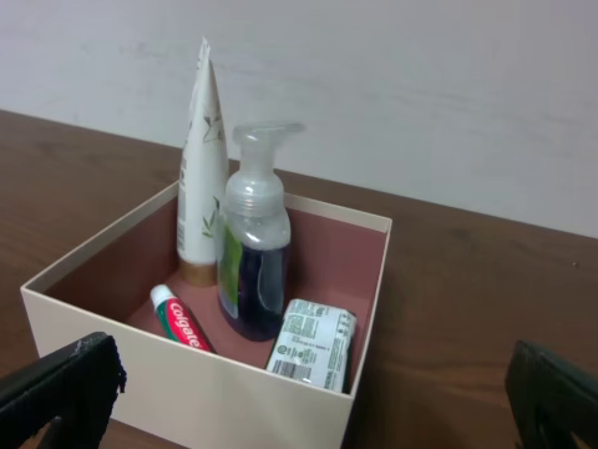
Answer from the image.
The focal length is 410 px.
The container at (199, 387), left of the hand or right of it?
left
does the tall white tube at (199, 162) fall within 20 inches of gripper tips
yes
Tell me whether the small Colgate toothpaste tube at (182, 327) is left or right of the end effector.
left
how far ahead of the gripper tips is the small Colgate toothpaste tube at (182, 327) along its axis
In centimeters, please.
around 16.0 centimeters
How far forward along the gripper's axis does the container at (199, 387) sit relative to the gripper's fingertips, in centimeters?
around 7.5 centimeters
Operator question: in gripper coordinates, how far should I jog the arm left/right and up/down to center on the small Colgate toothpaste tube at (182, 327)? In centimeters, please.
left 9.1 centimeters and down 11.7 centimeters
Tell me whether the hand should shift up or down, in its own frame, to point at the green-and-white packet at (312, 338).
down
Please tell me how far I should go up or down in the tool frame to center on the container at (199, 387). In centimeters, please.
down 8.5 centimeters
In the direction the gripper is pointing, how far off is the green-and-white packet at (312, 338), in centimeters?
around 15.6 centimeters
